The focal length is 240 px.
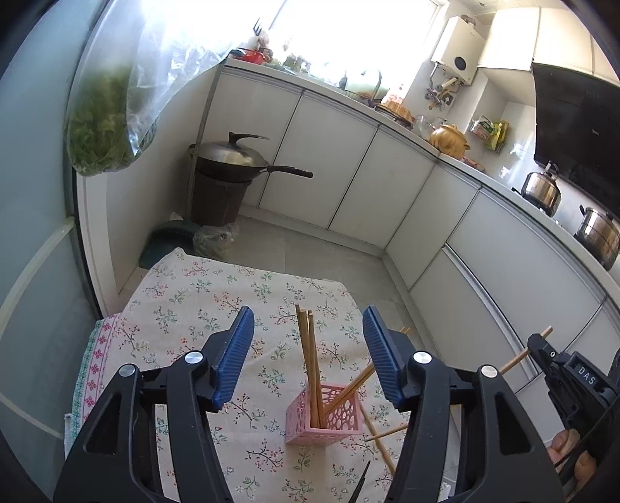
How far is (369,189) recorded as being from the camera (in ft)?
3.970

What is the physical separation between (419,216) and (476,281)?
0.542 meters

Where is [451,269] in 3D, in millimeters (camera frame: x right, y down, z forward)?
(613, 74, 905)

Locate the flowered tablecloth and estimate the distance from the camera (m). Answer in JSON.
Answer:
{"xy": [186, 306], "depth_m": 0.395}

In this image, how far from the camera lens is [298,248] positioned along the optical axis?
1.237 m

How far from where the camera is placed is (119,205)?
476mm

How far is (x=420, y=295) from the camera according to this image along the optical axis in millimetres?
1059

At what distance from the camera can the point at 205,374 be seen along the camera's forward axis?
0.213 ft

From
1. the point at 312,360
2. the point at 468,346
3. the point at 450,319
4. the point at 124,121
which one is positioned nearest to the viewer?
the point at 124,121

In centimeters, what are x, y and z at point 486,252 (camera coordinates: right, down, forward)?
(68.5, -0.1, 74.7)

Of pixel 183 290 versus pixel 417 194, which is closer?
pixel 183 290

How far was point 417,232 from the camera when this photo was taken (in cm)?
118.5

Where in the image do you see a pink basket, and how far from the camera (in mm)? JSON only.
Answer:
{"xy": [326, 416], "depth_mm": 277}

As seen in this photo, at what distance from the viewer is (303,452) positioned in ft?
0.870

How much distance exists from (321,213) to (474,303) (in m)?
0.880

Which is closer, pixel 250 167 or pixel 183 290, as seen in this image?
pixel 183 290

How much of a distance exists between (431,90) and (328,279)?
1555mm

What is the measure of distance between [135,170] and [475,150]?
6.275 feet

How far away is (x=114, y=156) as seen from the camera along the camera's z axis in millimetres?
126
